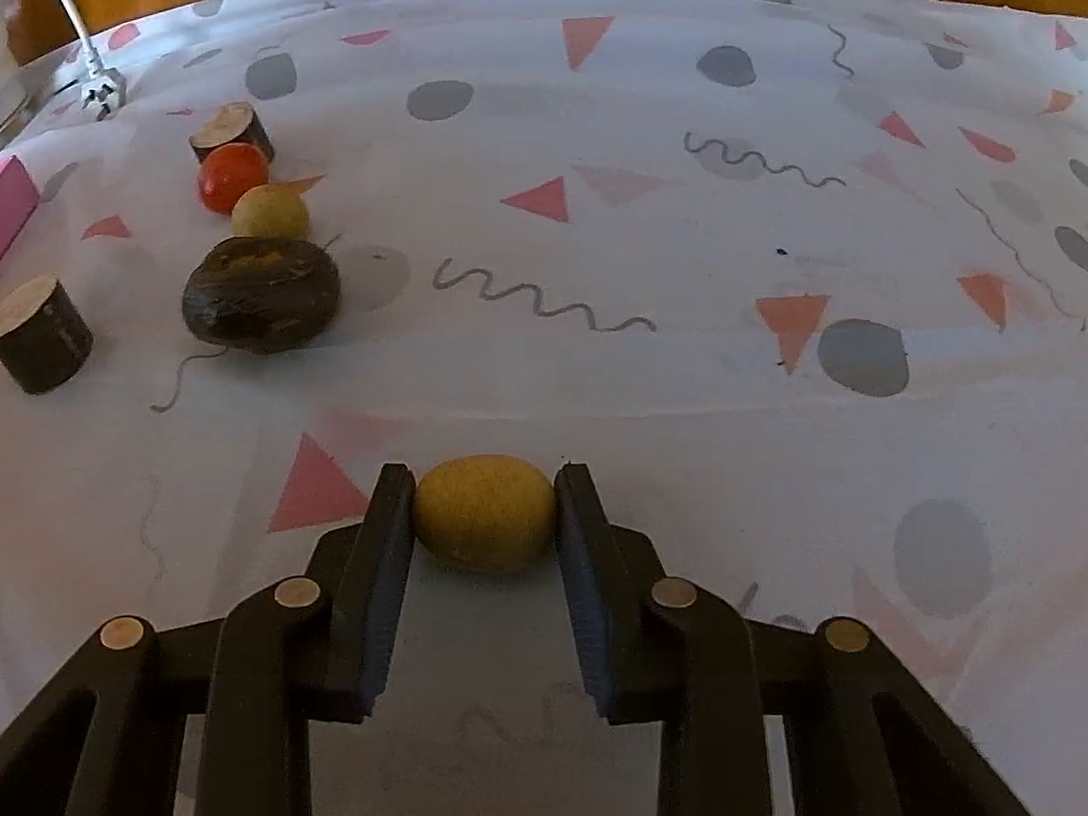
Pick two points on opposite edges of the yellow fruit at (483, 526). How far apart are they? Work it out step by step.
Physical span ~ 2.4 cm
Opposite edges: (481, 575), (487, 453)
Apparent span = sqrt((487 - 481)**2 + (575 - 453)**2) = 122 px
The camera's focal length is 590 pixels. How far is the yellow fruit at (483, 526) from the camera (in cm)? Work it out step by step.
Distance = focal length * physical span / apparent span = 590 * 2.4 / 122 = 11.6 cm
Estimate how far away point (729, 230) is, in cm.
18.3
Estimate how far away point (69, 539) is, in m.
0.122
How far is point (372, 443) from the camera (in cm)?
14.1
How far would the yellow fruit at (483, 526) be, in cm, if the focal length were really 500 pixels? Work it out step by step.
Distance = focal length * physical span / apparent span = 500 * 2.4 / 122 = 9.8 cm
